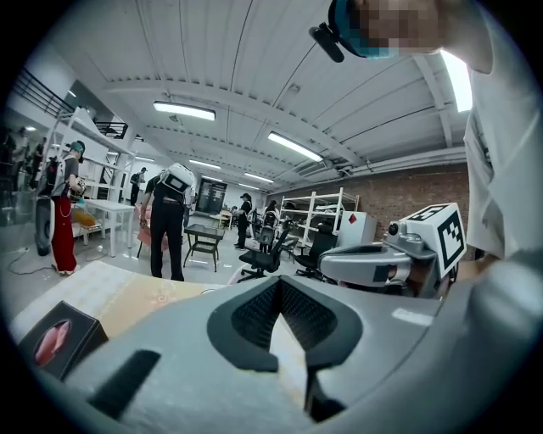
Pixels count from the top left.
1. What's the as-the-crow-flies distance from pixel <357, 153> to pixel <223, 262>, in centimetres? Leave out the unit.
382.6
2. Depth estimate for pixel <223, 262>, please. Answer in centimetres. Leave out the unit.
240.9
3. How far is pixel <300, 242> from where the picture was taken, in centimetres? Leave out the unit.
355.6
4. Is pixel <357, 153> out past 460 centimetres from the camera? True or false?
false
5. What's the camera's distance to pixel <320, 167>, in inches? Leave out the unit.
127.1
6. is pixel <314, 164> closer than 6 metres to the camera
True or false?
true
